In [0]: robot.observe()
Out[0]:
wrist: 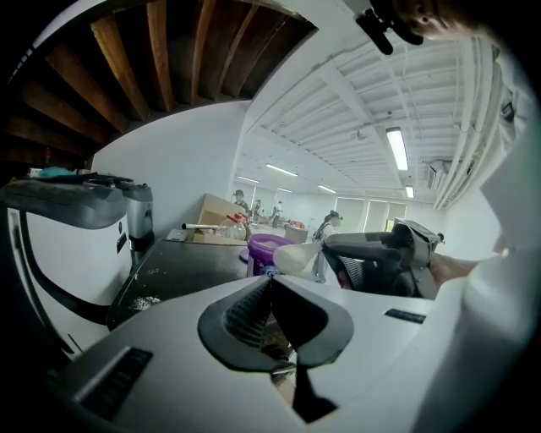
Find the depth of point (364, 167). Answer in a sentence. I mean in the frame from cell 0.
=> It's 9.2 feet away.
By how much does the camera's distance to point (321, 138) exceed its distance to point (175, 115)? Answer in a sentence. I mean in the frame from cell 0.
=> Point (321, 138) is 3.9 feet farther back.
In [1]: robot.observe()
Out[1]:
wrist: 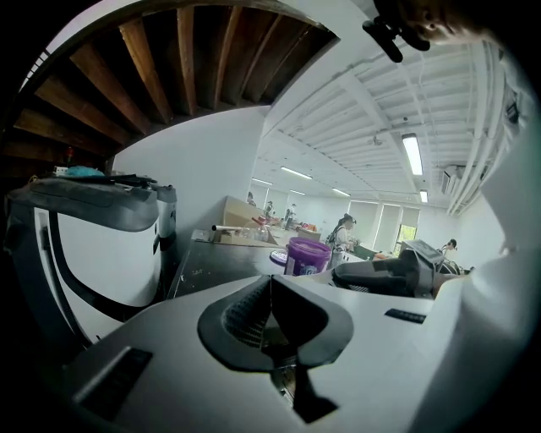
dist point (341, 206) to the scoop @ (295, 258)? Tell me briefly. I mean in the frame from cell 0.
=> Somewhere around 18.6 feet.
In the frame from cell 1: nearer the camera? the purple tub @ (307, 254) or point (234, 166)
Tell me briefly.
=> Should be the purple tub @ (307, 254).
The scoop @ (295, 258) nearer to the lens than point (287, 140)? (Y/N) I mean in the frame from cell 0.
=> Y.
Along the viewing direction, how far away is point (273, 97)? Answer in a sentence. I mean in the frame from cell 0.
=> It's 3.9 feet away.
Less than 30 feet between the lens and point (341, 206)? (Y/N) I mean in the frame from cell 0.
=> Y.
